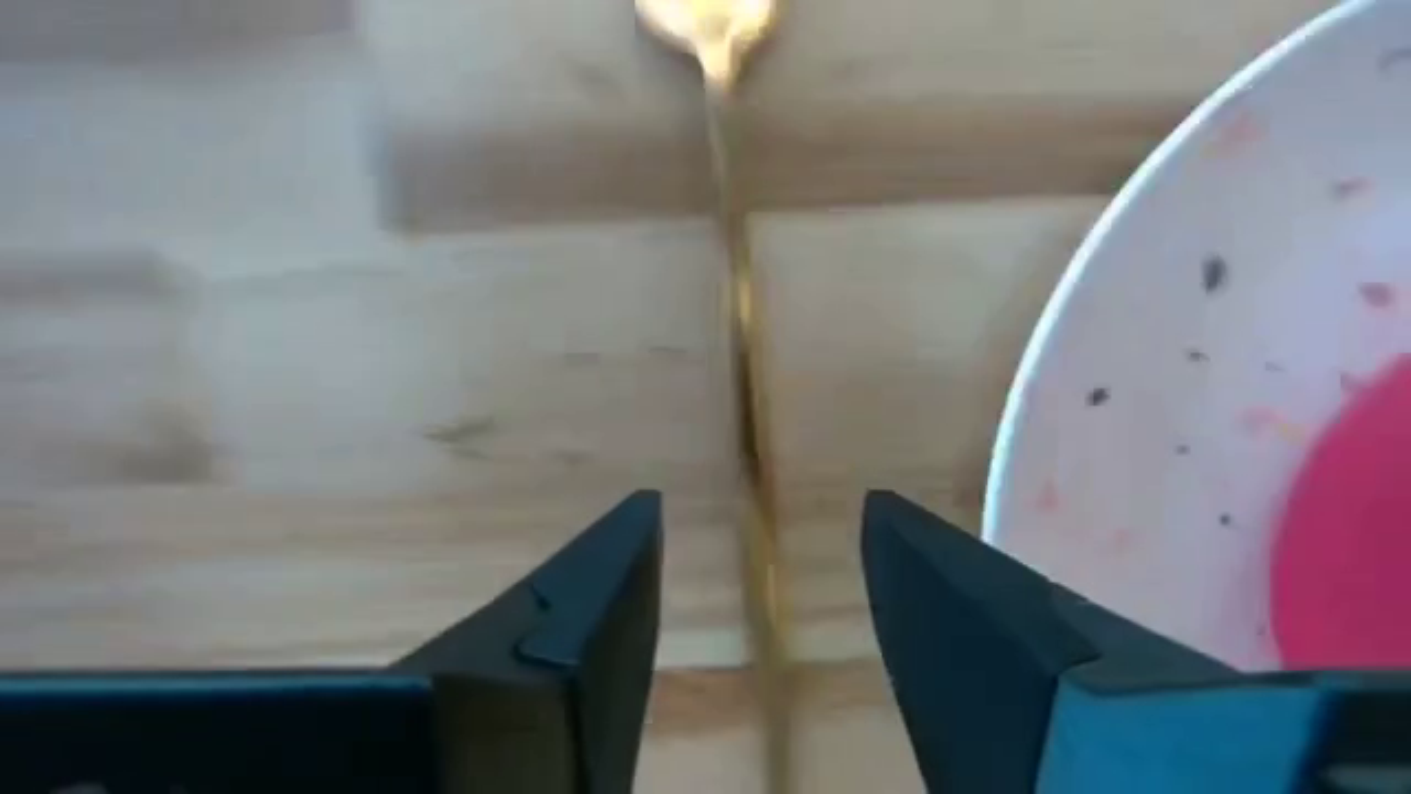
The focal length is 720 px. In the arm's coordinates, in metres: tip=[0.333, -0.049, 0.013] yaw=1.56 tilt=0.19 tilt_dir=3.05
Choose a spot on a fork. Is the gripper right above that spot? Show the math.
Fork: pixel (739, 351)
Where the gripper would land: (761, 476)
Error right in the picture ≈ -0.004 m
Error up in the picture ≈ 0.025 m
Picture right, in the arm's axes = (cos(yaw), sin(yaw)) = (cos(1.56), sin(1.56)) = (0.011, 1.000)
Picture up, in the arm's axes = (-sin(yaw), cos(yaw)) = (-1.000, 0.011)
Move = error right × picture right + error up × picture up = -0.004 × (0.011, 1.000) + 0.025 × (-1.000, 0.011) = (-0.025, -0.004) m
Target = tip + move = (0.333, -0.049) + (-0.025, -0.004) = (0.308, -0.053) m
Distance to move = √((-0.025)² + (-0.004)²) = 0.025 m
Lined up (within 0.02 m)? 0.025 ≥ 0.02, so no
